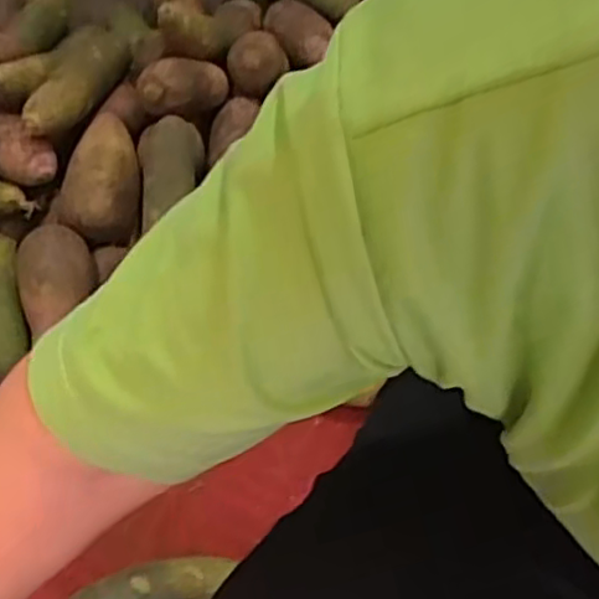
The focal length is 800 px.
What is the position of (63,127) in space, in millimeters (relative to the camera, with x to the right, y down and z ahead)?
(-261, -189, 889)

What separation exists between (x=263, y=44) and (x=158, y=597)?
622 mm

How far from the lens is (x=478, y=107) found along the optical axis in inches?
7.86

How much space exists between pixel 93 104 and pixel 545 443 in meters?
0.762

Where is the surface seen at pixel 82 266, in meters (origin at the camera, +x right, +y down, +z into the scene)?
(-0.224, -0.034, 0.816)

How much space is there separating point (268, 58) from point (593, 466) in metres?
0.747

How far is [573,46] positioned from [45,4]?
108.0 cm

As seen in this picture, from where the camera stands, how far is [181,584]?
68.0 cm

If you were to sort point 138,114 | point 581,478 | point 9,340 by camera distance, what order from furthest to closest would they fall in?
1. point 138,114
2. point 9,340
3. point 581,478

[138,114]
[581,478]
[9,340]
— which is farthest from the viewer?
[138,114]

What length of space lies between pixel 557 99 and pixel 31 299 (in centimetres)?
68.9

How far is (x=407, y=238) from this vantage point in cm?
22.1

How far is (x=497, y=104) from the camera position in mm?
198

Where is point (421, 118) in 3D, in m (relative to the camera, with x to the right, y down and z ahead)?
(0.029, -0.043, 0.205)

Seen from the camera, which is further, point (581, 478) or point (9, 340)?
point (9, 340)

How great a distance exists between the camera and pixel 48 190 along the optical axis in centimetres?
91.6

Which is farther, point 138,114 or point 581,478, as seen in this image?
point 138,114

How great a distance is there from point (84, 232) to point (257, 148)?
66.5 centimetres

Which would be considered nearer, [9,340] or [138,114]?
[9,340]

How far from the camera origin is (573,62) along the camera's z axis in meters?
0.189

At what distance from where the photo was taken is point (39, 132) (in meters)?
0.864

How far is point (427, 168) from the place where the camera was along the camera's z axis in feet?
0.689

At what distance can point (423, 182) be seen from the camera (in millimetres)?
212
